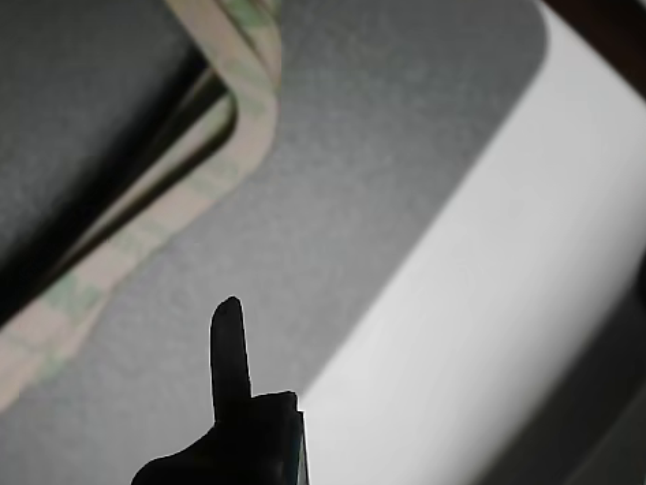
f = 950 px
### The dark mat at (383,99) closer than 61 centimeters to the lens? Answer yes or no.
yes

### Pixel (159,204) closer than 40 centimeters to the lens? Answer yes or no.
yes

### Pixel (18,103) closer than 60 centimeters to the lens? Answer yes or no.
yes

